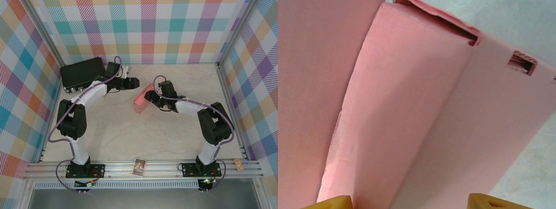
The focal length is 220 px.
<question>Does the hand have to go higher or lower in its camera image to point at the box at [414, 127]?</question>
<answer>Up, in its own frame.</answer>
